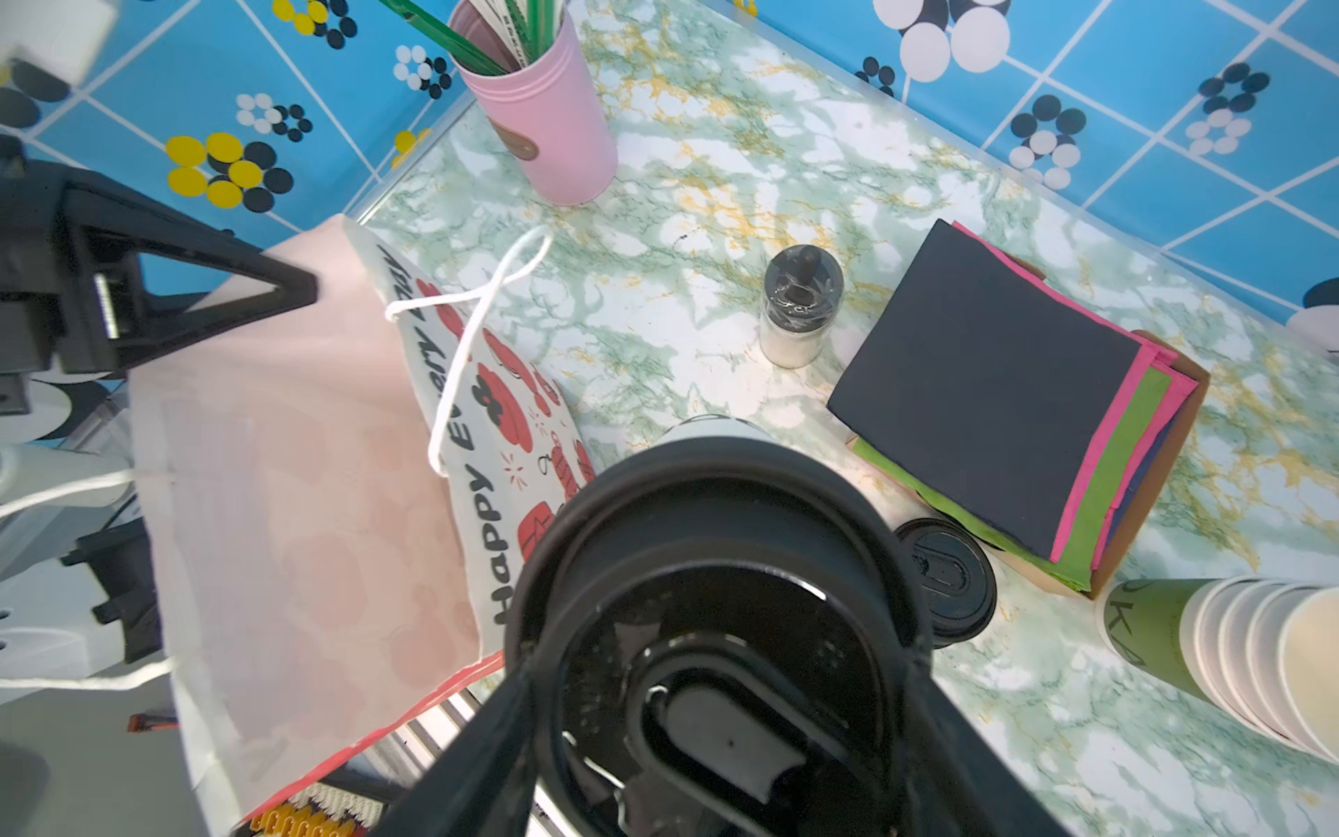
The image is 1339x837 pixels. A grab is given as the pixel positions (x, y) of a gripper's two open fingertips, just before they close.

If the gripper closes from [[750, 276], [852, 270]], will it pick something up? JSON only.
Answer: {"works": true}

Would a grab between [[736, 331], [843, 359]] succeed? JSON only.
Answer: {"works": false, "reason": "slips"}

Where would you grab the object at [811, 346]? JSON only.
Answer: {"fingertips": [[751, 280], [855, 303]]}

